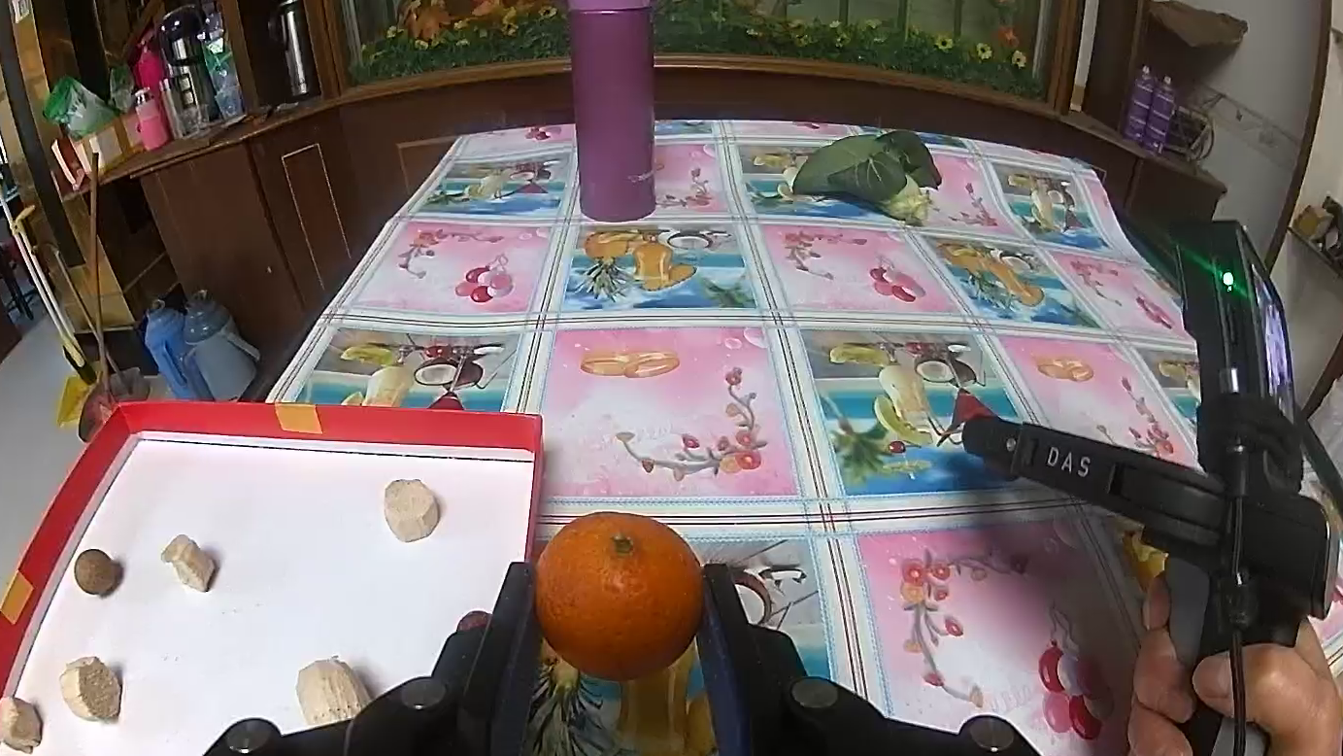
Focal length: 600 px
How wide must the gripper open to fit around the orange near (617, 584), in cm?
3.1 cm.
